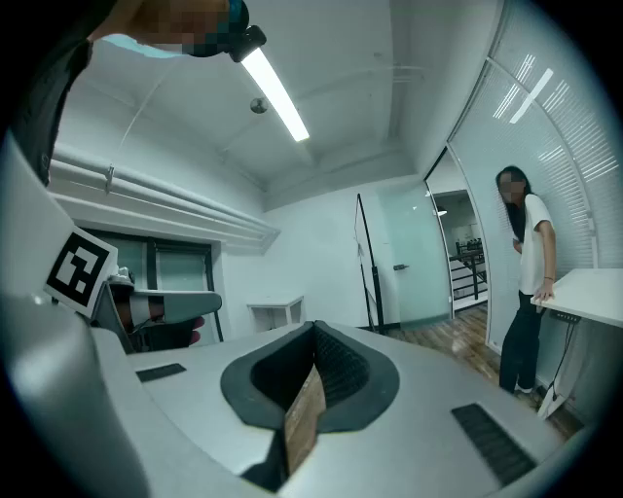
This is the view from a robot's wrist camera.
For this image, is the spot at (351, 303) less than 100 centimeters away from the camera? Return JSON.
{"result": false}
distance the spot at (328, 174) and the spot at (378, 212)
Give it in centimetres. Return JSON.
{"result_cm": 127}
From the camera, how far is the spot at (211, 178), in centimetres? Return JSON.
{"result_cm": 187}
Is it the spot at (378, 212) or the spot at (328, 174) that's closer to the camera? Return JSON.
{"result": "spot at (378, 212)"}
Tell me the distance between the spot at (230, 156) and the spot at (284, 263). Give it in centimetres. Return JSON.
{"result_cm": 225}
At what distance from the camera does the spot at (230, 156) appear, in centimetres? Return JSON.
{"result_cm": 217}
